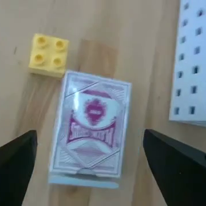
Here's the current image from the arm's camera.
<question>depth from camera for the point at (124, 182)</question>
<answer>Roughly 7.7 inches</answer>
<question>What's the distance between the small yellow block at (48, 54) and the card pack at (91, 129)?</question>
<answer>Roughly 3.0 inches</answer>
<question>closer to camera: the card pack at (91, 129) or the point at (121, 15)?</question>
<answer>The card pack at (91, 129)</answer>
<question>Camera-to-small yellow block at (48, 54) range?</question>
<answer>Roughly 6.2 inches</answer>
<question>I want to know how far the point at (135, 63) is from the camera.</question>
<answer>Roughly 8.3 inches</answer>
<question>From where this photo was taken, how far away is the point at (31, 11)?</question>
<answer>Roughly 6.9 inches</answer>
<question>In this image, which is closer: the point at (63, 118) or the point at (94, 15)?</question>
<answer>The point at (63, 118)</answer>
